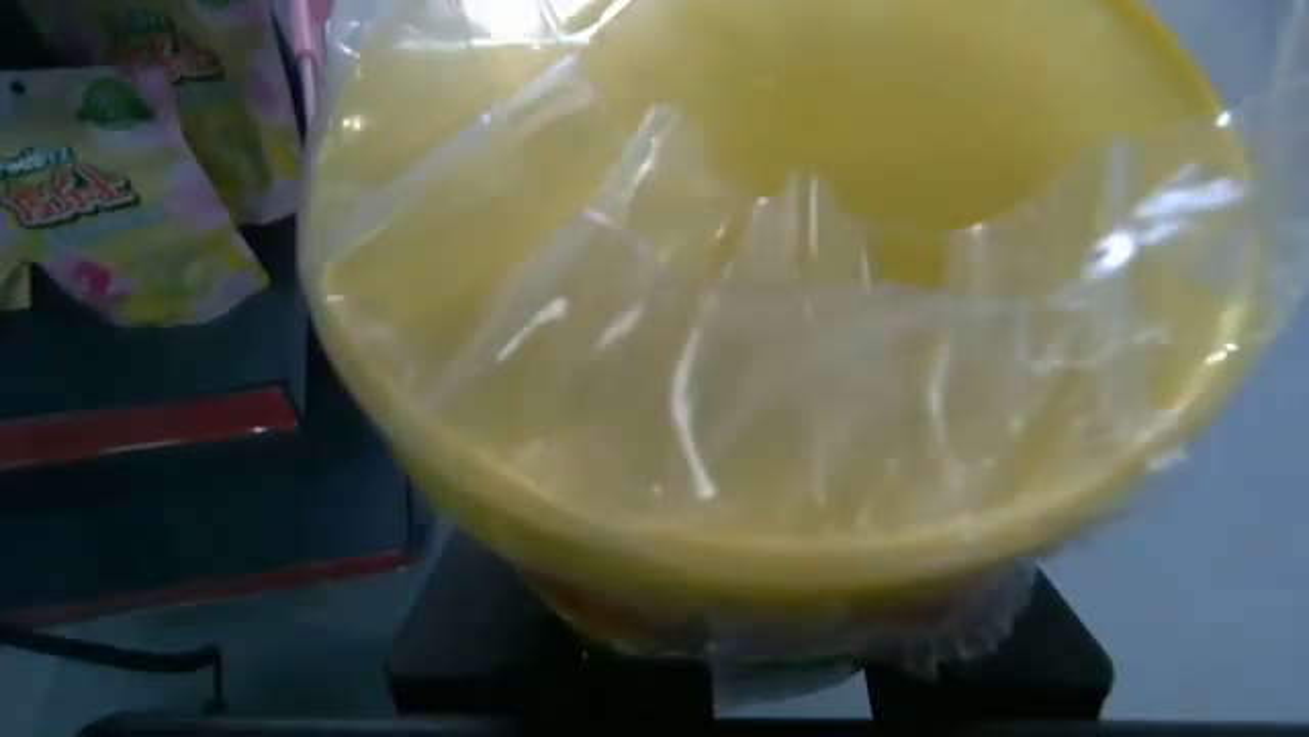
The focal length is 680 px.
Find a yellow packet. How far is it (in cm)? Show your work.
Position in the image: (111, 205)
Edges: (44, 71), (171, 324)
Apparent size = √((171 − 44)² + (324 − 71)²) = 283 px
Physical size ≈ 19.1 cm
Depth = focal length × physical size / apparent size = 680 × 19.1 / 283 = 45.9 cm
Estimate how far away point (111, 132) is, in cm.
42.8
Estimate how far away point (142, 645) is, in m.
0.854
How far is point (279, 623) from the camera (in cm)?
87.5
